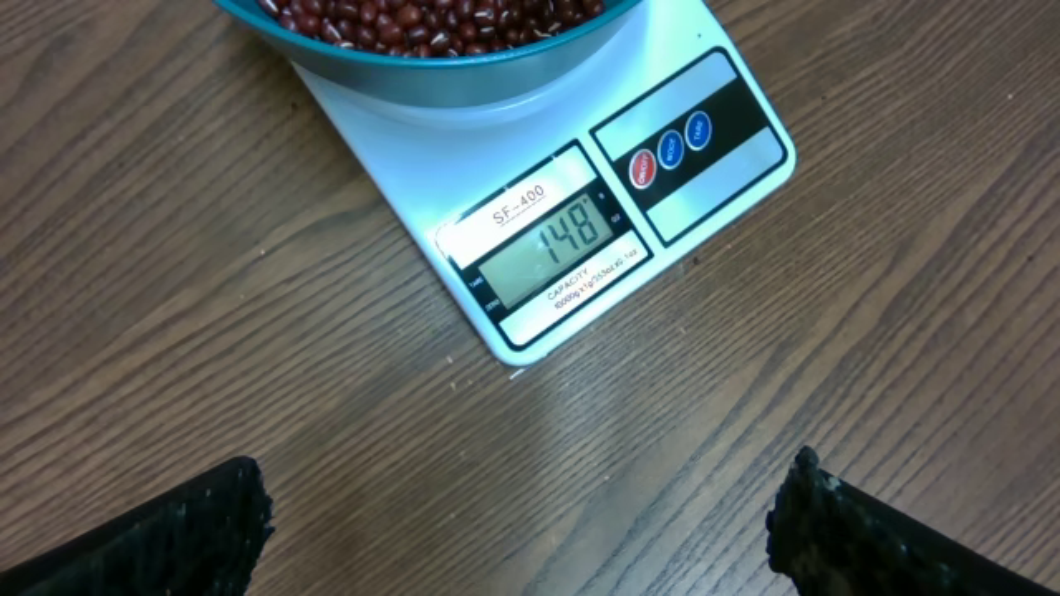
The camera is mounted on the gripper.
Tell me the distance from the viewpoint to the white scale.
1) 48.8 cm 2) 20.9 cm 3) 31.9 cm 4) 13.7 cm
2) 20.9 cm
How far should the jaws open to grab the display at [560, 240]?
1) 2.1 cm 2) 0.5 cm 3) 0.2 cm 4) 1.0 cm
1) 2.1 cm
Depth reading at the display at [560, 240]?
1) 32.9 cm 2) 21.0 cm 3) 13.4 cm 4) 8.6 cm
2) 21.0 cm
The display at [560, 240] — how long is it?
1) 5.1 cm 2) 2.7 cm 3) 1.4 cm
1) 5.1 cm
